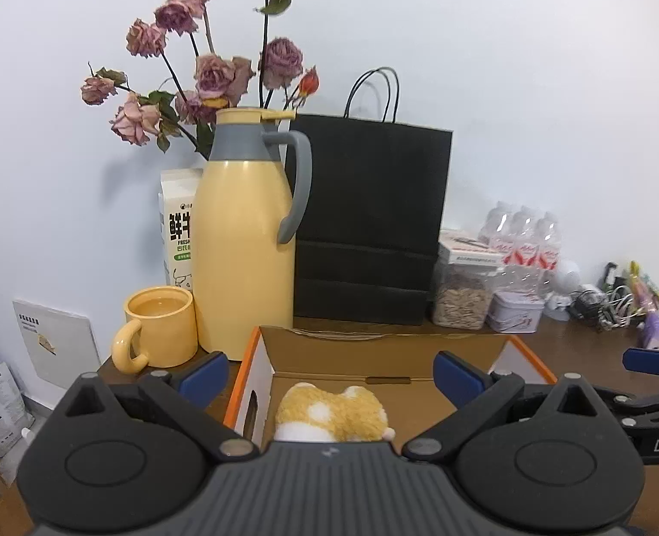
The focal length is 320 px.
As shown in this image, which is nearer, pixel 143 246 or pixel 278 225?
pixel 278 225

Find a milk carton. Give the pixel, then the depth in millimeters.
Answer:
[177,232], 438 millimeters

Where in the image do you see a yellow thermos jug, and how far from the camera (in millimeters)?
[243,245], 360 millimeters

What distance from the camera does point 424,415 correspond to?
33.2 cm

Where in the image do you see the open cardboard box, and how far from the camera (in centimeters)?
[385, 342], 37.3 centimeters

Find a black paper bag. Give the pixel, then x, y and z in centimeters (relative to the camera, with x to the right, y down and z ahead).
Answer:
[368, 219], at (6.1, -7.6, 50.1)

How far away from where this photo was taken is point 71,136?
547 millimetres

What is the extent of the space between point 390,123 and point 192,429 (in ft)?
1.602

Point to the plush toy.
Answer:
(332, 413)

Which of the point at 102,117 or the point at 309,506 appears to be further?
the point at 102,117

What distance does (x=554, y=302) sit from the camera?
610 mm

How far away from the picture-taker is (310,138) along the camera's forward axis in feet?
1.539

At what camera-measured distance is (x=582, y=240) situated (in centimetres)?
60.8

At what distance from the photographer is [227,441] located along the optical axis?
6.1cm

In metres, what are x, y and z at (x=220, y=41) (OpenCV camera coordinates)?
(-0.215, -0.448, 0.493)

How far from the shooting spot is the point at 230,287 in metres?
0.372

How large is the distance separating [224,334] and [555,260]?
0.652 m

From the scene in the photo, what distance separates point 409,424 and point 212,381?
273mm

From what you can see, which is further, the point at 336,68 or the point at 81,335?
the point at 81,335

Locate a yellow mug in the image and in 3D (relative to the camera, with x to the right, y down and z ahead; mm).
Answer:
(159,327), at (-206, 72, 349)

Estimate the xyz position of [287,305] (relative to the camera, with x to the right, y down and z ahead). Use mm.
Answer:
(-56, 49, 426)

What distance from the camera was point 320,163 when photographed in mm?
481

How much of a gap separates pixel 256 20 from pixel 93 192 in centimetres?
52.4
